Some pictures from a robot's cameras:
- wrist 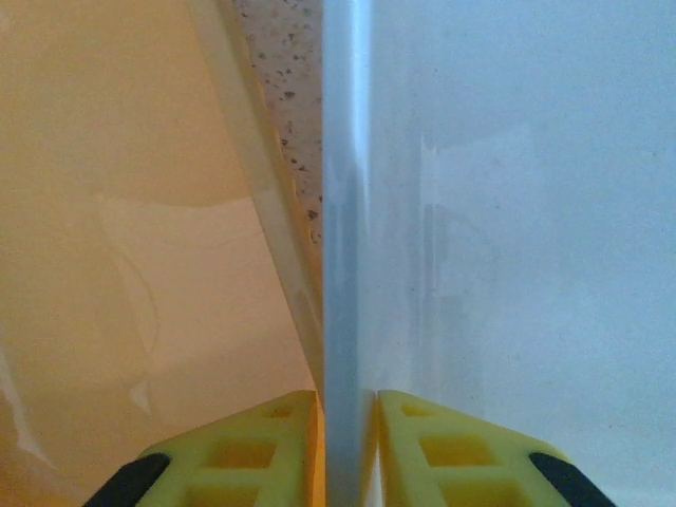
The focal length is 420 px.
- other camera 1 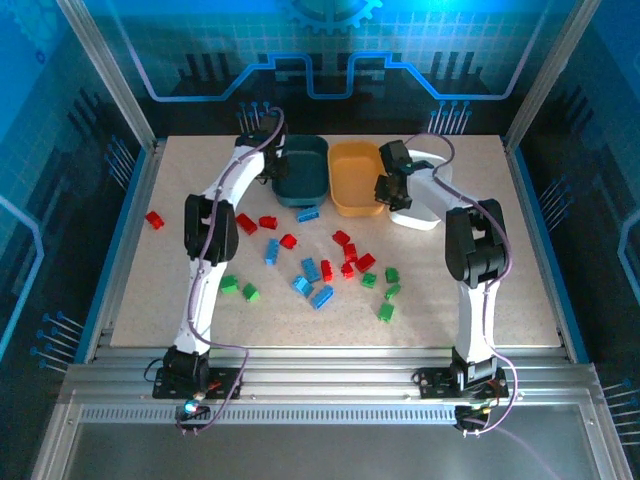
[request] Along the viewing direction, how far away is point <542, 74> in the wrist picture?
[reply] approximately 11.9 cm
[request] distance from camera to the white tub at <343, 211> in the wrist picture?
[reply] approximately 7.4 cm
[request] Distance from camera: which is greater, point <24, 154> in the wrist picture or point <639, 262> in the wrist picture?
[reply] point <24, 154> in the wrist picture
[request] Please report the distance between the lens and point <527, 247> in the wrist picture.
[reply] approximately 12.1 cm
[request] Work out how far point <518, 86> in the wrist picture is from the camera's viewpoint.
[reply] approximately 12.0 cm
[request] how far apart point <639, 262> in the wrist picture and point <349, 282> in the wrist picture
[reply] approximately 9.6 cm
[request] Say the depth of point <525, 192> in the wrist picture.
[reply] approximately 12.1 cm
